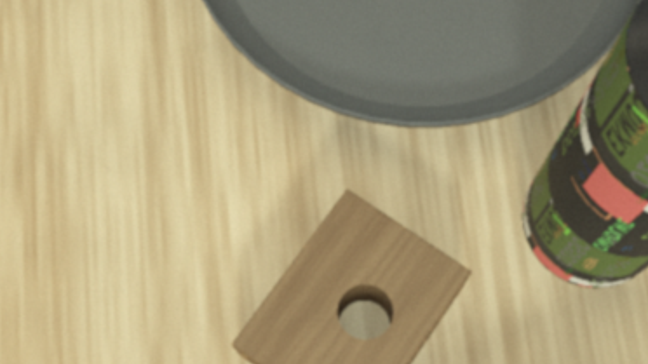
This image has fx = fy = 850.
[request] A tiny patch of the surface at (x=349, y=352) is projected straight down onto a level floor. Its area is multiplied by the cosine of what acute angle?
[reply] about 0 degrees
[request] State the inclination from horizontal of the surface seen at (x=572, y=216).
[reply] about 90 degrees
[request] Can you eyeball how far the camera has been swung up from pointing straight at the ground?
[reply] about 20 degrees
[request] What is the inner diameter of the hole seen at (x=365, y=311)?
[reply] about 1.9cm
